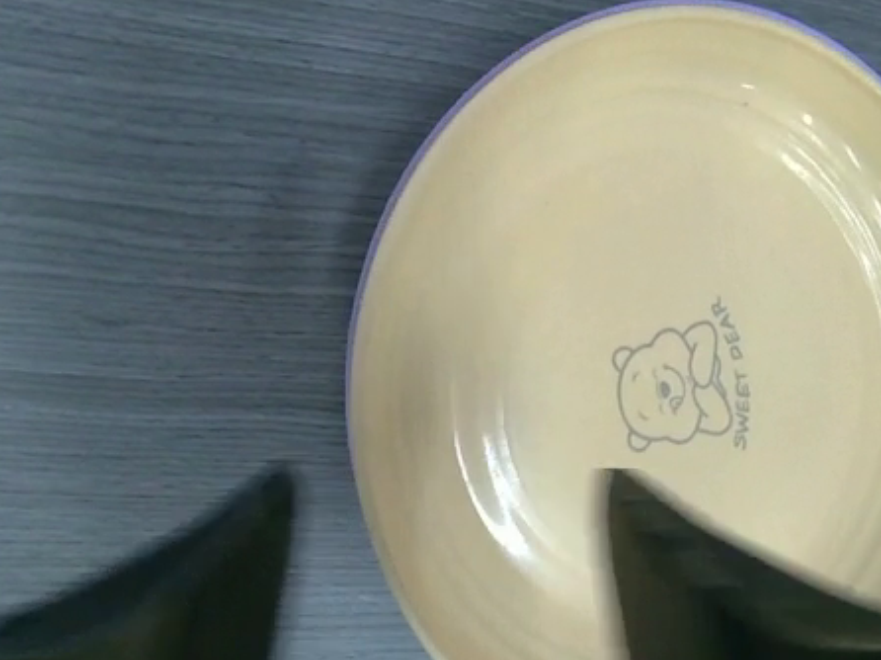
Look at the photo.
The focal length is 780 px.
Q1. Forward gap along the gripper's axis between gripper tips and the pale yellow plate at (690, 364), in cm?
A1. 6.5 cm

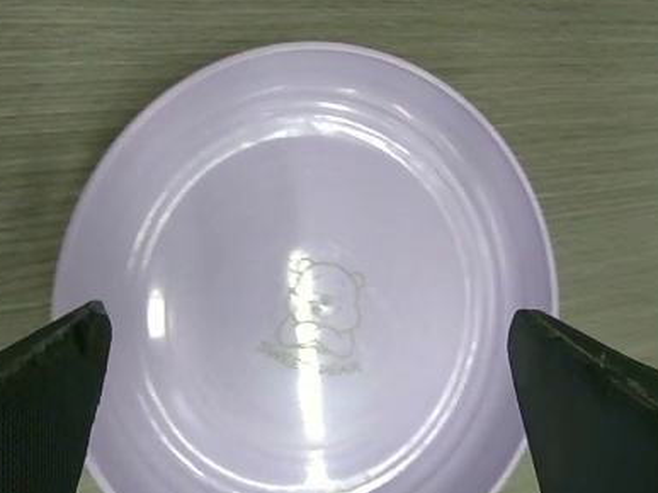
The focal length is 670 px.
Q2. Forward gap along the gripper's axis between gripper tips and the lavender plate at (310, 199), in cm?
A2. 10.0 cm

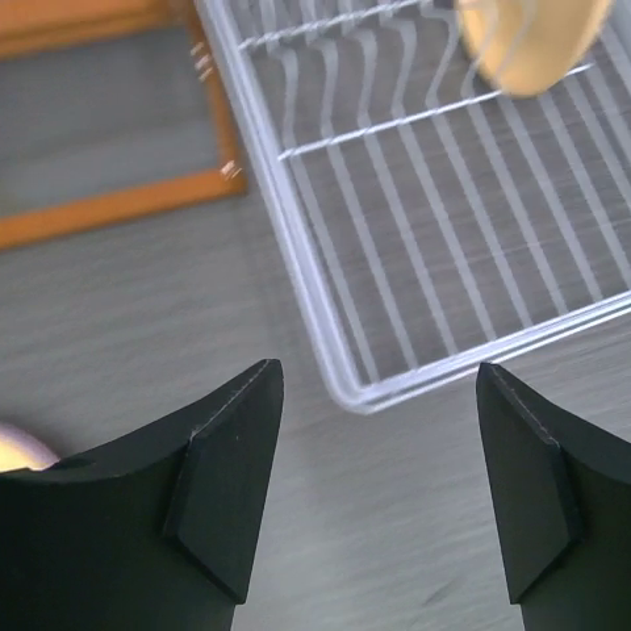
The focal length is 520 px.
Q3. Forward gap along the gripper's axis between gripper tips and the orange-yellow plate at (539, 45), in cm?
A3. 31.5 cm

